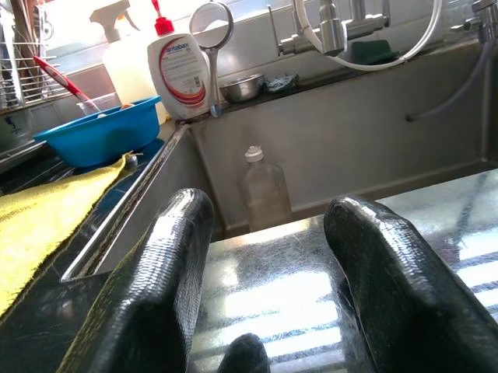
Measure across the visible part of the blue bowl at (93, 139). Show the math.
Actual size: about 13.4 cm
Opposite edges: (56, 151), (157, 121)
Size in pixels = sqrt((157 - 56)^2 + (151 - 121)^2) = 105 px
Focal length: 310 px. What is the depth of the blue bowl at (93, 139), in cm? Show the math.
Distance = focal length * actual size / size in pixels = 310 * 13.4 / 105 = 39.6 cm
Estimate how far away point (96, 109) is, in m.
0.568
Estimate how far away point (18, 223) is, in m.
0.267
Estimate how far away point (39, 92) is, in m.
0.488
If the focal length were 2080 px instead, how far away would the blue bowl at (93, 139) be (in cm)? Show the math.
Distance = focal length * actual size / size in pixels = 2080 * 13.4 / 105 = 265.4 cm
